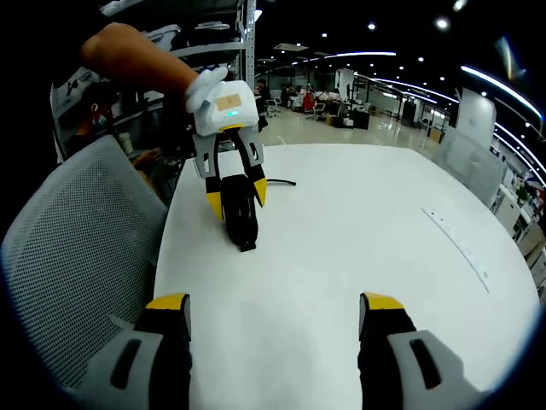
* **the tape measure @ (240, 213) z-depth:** 241 millimetres
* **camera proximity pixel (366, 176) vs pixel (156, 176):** pixel (366, 176)
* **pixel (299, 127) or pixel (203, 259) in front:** pixel (203, 259)
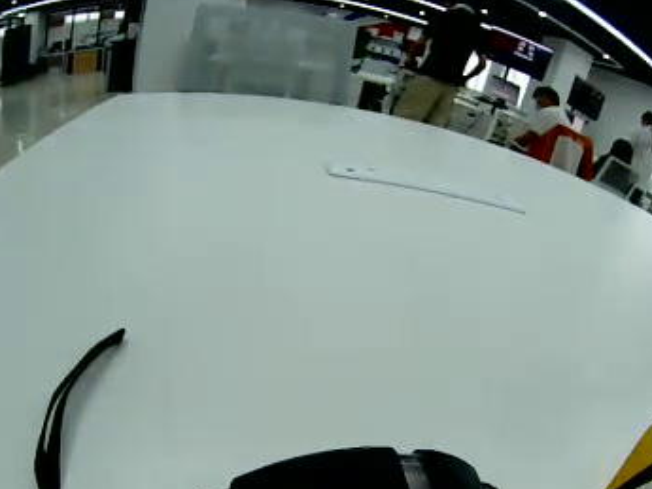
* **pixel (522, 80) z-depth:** 5603 millimetres
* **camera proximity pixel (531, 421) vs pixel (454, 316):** pixel (531, 421)
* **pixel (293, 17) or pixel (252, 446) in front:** pixel (252, 446)
